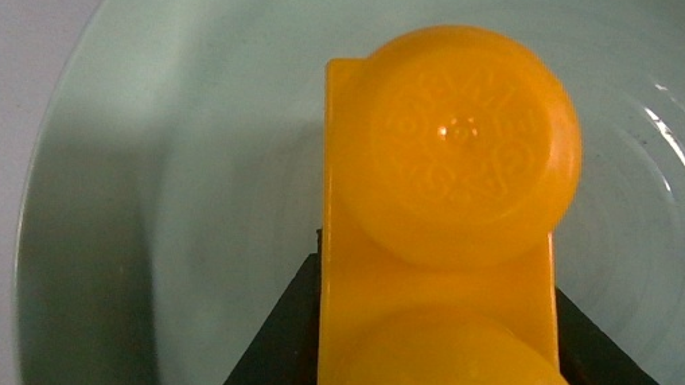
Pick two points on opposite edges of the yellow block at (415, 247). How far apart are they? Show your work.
Actual size ≈ 3.1 cm
Opposite edges: (323, 247), (552, 247)
Apparent size = 552 − 323 = 229 px
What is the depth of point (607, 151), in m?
0.109
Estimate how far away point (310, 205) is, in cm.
10.4
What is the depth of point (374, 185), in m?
0.061
